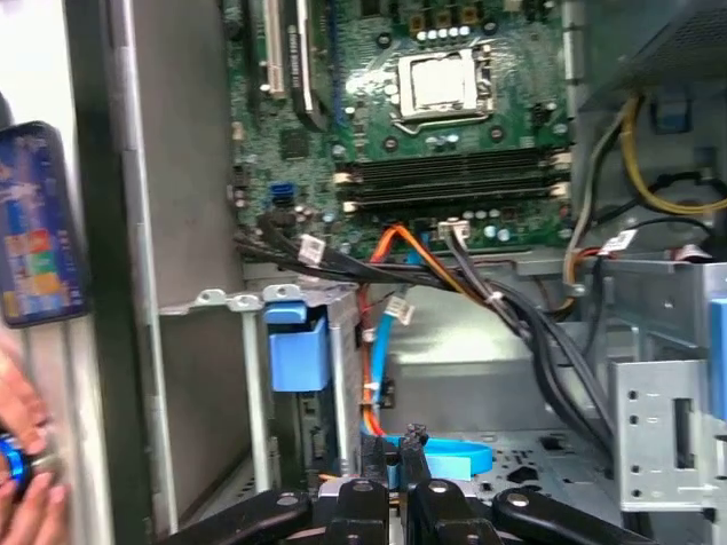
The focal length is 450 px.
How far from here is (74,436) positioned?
15.60 inches

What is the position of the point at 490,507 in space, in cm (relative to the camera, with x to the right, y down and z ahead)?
(3.1, 5.7, 10.8)

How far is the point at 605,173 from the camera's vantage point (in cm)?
31.5

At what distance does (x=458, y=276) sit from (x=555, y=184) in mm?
95

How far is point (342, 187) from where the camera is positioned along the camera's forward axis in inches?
12.95

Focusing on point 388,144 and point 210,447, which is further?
point 388,144

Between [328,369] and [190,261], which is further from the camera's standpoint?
[190,261]

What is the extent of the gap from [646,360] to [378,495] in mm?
176

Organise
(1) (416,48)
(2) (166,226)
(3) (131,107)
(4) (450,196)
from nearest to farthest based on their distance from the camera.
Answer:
1. (3) (131,107)
2. (2) (166,226)
3. (4) (450,196)
4. (1) (416,48)

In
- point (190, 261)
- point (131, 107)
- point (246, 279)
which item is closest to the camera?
point (131, 107)

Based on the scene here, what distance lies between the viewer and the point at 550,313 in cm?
29.2

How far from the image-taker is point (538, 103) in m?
0.309

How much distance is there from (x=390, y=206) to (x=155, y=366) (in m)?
0.187

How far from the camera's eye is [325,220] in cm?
33.1

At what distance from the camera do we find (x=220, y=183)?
0.325 meters

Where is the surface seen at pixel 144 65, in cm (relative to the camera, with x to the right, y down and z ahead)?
(-11.5, -10.9, 23.8)

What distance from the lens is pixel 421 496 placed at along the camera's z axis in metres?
0.106

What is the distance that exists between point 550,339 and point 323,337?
0.130 m

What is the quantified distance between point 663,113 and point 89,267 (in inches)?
14.31

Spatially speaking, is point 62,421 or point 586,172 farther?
point 62,421

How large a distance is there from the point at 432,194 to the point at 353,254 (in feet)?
0.235

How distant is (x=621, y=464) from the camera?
17.8 cm

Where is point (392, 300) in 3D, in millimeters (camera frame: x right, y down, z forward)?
(19, 18, 294)
